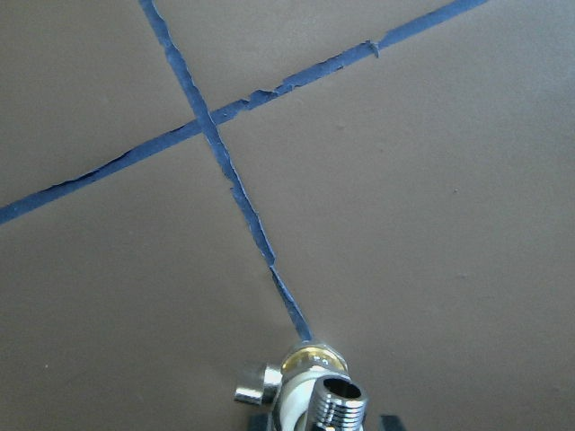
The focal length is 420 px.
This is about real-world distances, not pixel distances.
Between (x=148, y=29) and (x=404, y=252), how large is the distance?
0.231 m

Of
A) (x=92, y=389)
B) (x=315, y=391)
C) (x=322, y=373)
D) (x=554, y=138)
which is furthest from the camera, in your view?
(x=554, y=138)

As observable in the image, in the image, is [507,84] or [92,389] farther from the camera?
[507,84]

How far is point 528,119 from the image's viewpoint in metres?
0.285

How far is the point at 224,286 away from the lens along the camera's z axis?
0.270m

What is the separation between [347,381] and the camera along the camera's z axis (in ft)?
0.516

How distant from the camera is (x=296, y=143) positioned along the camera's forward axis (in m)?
0.280

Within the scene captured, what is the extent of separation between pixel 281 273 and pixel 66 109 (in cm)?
18.1

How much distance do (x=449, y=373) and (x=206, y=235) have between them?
18.1 cm

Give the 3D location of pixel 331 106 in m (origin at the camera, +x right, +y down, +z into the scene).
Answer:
(0.029, -0.073, 0.283)

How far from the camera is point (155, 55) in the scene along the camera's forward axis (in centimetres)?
28.4

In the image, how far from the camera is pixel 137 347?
26.5 cm

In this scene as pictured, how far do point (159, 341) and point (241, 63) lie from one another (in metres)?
0.193

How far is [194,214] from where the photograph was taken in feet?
0.898

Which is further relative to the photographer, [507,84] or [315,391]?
[507,84]

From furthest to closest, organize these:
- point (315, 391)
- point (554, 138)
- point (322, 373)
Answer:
point (554, 138) > point (322, 373) > point (315, 391)

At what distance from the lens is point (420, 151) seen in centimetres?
28.1

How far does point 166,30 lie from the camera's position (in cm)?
28.6

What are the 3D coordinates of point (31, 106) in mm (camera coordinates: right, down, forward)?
(-173, -73, 279)

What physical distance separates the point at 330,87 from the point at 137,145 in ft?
0.445

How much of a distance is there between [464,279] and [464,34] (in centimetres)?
17.0

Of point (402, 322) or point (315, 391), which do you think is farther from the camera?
point (402, 322)

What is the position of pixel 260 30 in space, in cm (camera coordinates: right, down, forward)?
(-2.0, -12.7, 28.7)
